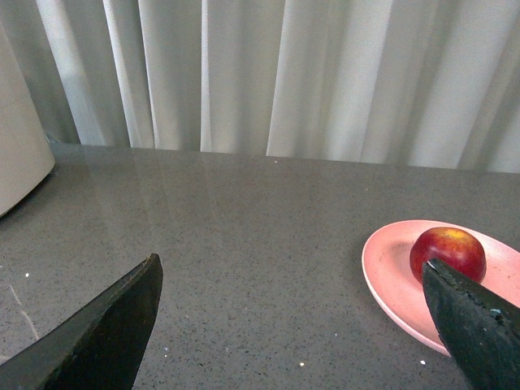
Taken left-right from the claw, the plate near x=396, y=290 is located 0.160 m right.
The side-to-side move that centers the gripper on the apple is 0.211 m right.
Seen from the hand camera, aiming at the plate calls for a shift down.
